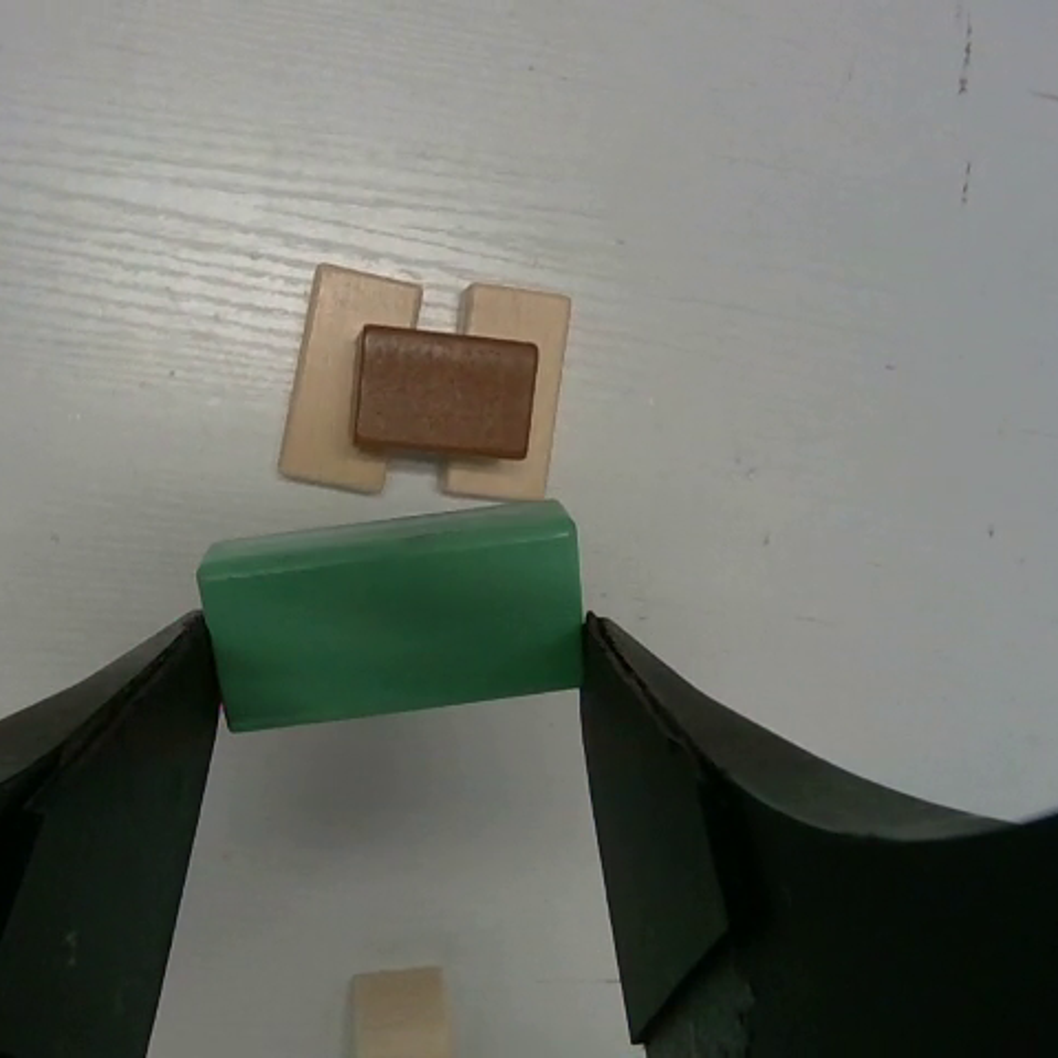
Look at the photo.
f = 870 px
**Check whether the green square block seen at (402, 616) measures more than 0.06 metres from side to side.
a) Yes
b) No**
b

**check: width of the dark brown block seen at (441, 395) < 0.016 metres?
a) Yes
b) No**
b

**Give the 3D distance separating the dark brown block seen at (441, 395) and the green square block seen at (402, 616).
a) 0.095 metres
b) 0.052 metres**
a

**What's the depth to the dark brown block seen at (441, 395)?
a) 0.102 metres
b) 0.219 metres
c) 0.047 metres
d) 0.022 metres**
b

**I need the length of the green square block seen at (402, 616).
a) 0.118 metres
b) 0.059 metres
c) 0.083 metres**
b

